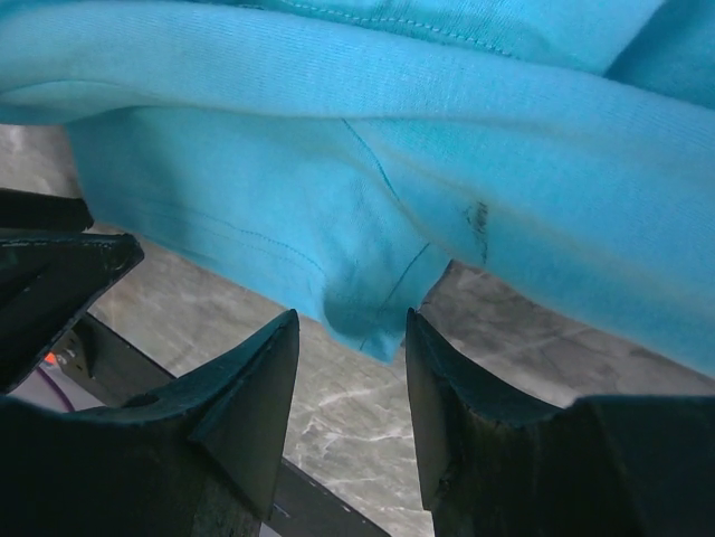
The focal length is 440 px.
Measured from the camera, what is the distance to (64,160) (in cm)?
20.6

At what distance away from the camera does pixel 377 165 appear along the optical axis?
110mm

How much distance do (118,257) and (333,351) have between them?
3.91 inches

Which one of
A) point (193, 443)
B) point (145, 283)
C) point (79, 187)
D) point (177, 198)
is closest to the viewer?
point (193, 443)

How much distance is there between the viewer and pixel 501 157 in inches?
3.34

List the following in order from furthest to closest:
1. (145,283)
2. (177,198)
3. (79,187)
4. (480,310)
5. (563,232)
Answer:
(145,283) → (79,187) → (177,198) → (480,310) → (563,232)

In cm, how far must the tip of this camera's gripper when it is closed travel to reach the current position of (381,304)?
1.2

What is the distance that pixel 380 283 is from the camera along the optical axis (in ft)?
0.48

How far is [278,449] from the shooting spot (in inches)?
4.68

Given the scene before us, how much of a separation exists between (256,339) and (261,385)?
1.8 cm

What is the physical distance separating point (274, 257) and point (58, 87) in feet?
0.27

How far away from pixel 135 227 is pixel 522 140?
17.9cm

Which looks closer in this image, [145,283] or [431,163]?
[431,163]

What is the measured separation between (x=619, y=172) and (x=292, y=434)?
0.745 ft

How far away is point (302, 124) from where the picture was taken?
121mm

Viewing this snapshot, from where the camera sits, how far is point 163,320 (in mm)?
250

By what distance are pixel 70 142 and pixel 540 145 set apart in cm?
19.6

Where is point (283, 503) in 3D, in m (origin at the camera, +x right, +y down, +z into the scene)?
(-0.059, 0.169, 0.310)

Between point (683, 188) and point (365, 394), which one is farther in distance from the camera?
point (365, 394)

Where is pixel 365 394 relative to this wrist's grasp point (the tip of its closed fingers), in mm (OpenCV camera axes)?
(5, 38, 46)

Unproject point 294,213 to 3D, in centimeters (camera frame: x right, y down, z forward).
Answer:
(-2.4, -1.8, 14.9)

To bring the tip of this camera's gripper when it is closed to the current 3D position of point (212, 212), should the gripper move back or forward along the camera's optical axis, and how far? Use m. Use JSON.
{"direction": "forward", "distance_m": 0.020}

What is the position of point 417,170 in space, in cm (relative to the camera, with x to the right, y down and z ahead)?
(1.1, -2.1, 9.8)

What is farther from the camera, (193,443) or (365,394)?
(365,394)

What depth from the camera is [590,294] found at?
0.09 metres

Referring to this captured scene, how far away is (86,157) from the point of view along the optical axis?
187 millimetres

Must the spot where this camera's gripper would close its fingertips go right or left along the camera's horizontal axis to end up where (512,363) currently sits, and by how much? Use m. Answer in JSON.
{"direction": "right", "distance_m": 0.054}
